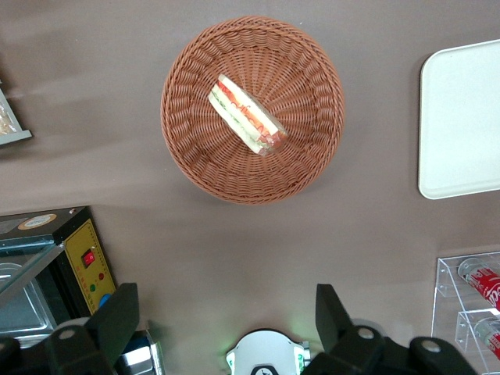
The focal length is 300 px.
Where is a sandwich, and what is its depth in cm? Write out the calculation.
Pixel: (246, 117)
Edges: (232, 129), (258, 103)
Apparent size = sqrt((258 - 232)^2 + (129 - 103)^2) = 37 px
Actual size: about 5.3 cm
Distance from the camera = focal length * actual size / apparent size = 300 * 5.3 / 37 = 43.0 cm
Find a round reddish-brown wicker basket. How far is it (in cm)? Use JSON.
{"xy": [188, 149], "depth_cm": 52.3}
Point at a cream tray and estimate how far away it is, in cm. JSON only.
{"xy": [462, 117], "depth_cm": 53.1}
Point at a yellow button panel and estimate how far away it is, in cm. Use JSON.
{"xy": [86, 258], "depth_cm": 56.0}
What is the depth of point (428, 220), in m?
0.605
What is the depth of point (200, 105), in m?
0.515
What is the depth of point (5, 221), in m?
0.570
